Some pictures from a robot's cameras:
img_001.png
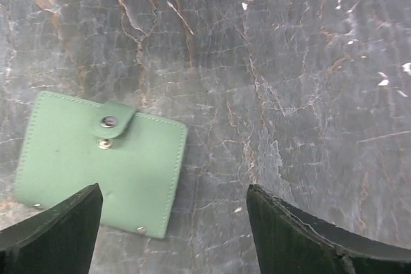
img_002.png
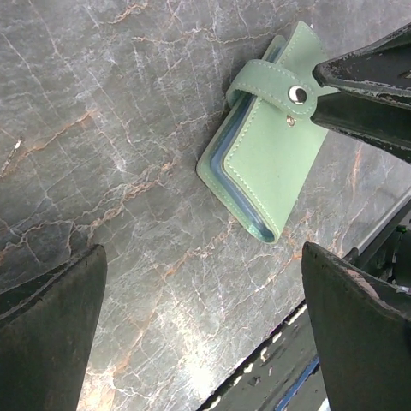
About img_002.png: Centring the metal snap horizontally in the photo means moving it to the left.
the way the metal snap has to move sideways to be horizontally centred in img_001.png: right.
